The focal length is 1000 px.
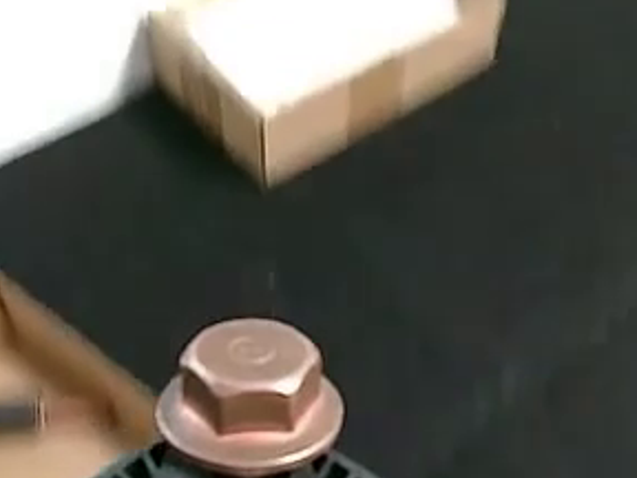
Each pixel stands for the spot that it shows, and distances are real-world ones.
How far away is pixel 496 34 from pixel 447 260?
0.206 m

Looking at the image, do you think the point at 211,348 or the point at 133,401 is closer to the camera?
the point at 211,348

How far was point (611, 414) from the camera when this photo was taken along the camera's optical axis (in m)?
0.480

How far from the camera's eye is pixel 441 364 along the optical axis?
1.621 feet

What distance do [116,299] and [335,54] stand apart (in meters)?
0.219

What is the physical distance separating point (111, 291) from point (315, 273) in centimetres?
10.5

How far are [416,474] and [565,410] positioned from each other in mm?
84

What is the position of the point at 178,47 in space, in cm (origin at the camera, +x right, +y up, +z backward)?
(-8.5, 11.6, -61.9)

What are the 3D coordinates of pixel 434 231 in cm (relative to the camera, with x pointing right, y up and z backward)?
(6.4, 0.4, -55.8)

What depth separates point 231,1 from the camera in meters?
0.650

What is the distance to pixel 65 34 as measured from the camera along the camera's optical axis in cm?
58.4

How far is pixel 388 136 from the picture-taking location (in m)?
0.615

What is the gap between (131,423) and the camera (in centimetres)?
45.5

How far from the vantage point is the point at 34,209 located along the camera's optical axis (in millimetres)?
550

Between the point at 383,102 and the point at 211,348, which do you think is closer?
the point at 211,348

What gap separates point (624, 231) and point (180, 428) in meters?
0.487

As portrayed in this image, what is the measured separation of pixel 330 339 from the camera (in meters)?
0.500

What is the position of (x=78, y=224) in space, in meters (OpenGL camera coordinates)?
(-0.129, 0.008, -0.542)

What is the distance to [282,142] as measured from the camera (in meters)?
0.571

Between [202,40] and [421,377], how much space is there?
0.259 meters
